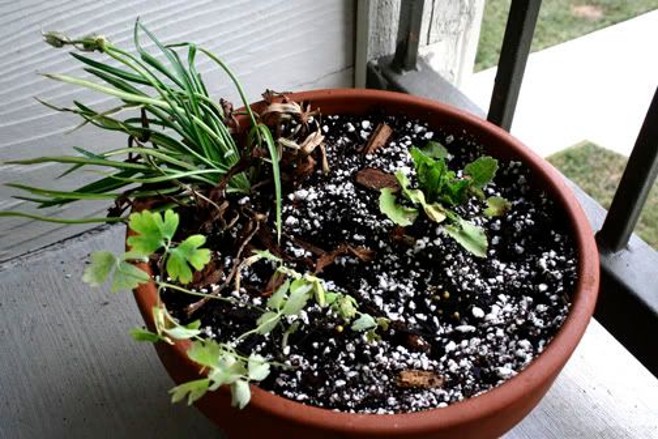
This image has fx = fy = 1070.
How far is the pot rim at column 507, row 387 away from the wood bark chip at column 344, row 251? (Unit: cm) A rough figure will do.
18 centimeters
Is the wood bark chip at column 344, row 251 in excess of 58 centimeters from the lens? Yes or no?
Yes
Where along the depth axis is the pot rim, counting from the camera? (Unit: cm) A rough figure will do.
70 centimeters
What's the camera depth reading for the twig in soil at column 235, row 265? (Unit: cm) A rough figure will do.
78 centimeters
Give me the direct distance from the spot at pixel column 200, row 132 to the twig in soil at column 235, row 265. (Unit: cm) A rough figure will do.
11 centimeters
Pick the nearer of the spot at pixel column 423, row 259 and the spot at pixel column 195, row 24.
The spot at pixel column 423, row 259
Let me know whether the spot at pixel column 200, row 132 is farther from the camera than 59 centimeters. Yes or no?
Yes
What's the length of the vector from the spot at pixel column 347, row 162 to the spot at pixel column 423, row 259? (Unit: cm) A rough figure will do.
12 centimeters
